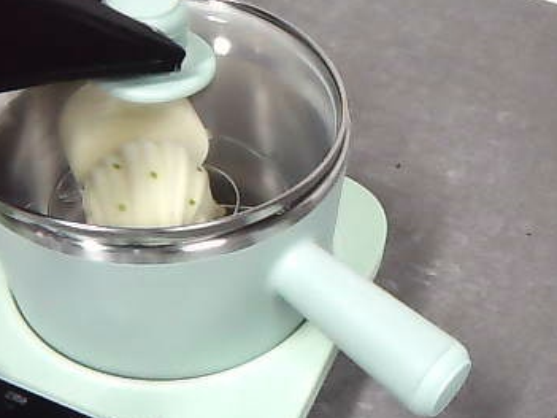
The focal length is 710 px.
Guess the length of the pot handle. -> 83 mm
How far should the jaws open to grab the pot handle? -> 28 mm
